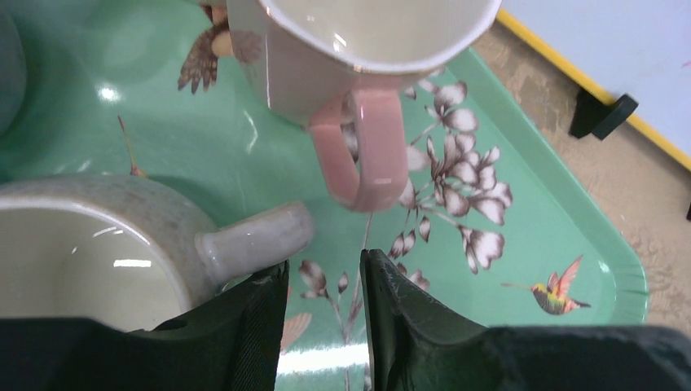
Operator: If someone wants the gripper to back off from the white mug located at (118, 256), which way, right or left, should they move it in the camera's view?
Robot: right
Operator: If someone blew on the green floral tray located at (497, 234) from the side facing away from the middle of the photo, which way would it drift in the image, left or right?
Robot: left
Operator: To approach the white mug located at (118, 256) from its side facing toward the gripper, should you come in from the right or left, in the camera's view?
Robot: right
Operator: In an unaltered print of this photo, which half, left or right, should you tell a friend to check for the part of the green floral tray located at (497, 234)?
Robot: right
